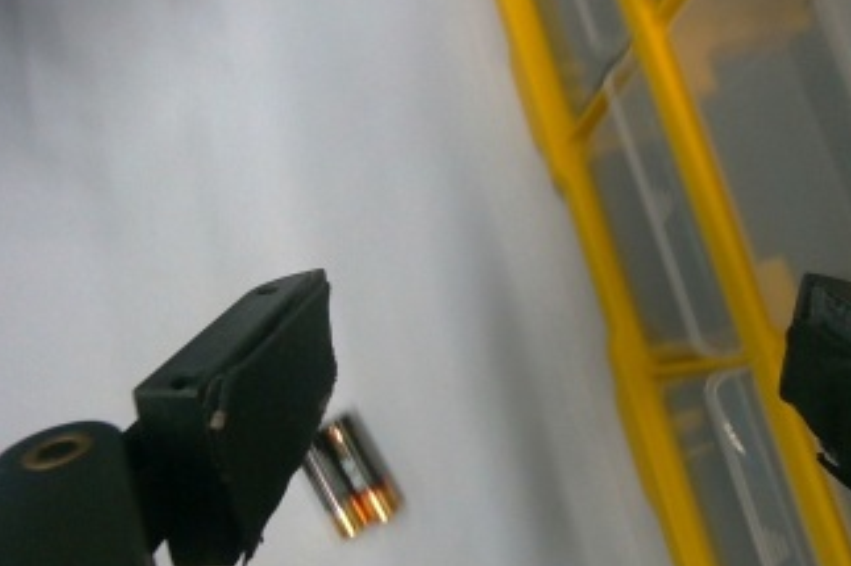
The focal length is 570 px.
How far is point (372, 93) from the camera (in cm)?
30.4
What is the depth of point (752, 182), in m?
0.176
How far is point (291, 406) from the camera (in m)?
0.081
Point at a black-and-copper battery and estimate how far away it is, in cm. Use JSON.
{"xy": [343, 438], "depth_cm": 25.4}
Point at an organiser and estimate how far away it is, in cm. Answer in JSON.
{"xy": [683, 314], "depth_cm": 20.9}
